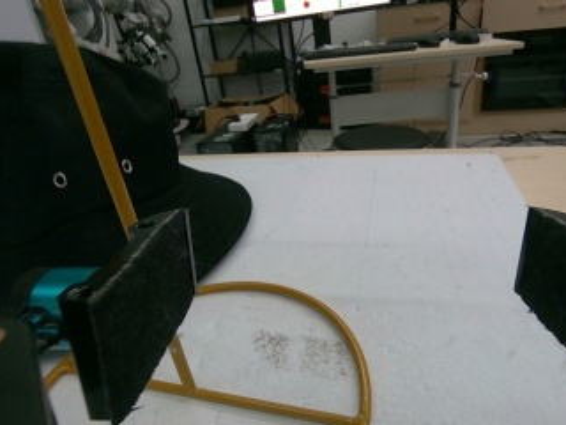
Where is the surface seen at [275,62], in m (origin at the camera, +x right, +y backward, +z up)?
(-0.056, -2.997, 1.161)

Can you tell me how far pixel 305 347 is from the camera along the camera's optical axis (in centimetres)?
20.0

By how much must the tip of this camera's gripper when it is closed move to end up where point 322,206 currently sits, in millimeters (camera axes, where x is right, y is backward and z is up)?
(18, -234, 12)

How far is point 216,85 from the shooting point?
3385 mm

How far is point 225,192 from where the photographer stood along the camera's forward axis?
1.192ft

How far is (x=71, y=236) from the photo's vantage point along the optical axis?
274 millimetres

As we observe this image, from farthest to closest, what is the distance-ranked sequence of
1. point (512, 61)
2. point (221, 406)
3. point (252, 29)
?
point (252, 29) → point (512, 61) → point (221, 406)

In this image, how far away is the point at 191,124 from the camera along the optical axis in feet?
10.796

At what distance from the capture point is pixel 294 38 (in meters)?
3.110

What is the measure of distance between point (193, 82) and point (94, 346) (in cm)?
359.2

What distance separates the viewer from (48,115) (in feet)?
0.853

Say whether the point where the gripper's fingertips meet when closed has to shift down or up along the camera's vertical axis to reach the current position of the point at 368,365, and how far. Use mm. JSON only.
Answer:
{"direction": "down", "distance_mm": 68}

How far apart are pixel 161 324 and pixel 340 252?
20.1 centimetres

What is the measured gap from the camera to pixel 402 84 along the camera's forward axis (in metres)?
2.398

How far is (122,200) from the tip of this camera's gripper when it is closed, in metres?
0.066

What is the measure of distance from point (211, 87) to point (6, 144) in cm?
330.1

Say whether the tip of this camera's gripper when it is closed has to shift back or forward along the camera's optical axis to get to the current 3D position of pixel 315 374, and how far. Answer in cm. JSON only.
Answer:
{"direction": "forward", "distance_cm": 7.2}

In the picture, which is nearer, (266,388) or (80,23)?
(266,388)

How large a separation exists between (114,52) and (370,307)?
3.112 m

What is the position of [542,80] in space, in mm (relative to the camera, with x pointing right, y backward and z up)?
(1601, -2235, 815)

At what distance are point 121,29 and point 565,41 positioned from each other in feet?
9.739

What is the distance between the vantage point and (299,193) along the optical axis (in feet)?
1.230

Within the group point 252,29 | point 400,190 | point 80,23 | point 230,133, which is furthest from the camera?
point 252,29

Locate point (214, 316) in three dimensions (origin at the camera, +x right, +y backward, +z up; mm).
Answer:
(-40, -233, -62)

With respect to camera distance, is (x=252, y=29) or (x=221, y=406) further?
(x=252, y=29)

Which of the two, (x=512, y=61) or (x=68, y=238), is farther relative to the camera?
(x=512, y=61)

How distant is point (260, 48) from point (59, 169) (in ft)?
10.877
